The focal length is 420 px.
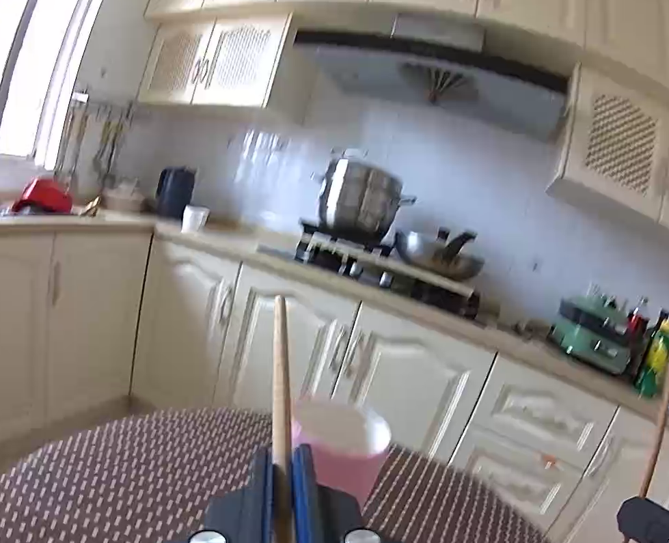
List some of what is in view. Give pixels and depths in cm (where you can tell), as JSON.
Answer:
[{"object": "pink cup", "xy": [346, 453], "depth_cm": 25.7}, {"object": "brown polka-dot table", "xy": [83, 498], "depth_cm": 25.3}, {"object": "wooden chopstick", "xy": [281, 368]}]

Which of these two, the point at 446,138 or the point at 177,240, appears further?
the point at 446,138

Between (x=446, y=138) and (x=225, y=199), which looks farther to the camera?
(x=225, y=199)

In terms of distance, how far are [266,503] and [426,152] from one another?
1749 millimetres

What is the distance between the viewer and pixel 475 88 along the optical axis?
1323 millimetres

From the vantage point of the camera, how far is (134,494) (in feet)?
0.922

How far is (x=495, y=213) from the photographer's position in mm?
1604

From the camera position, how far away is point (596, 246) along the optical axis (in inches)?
57.57

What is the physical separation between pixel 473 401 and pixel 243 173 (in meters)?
1.490

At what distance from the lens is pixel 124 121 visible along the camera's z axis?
5.897ft

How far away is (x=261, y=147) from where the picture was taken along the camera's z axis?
1.963 metres

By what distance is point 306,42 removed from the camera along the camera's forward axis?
132.3cm

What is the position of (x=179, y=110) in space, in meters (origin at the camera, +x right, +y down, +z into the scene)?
(-0.732, -0.833, 1.899)

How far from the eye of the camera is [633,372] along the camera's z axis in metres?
1.186

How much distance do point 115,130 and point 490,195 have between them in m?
1.699

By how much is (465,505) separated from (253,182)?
5.938 feet

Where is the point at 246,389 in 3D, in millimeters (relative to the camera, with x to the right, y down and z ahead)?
(-296, 396, 1356)

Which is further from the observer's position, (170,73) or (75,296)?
(170,73)
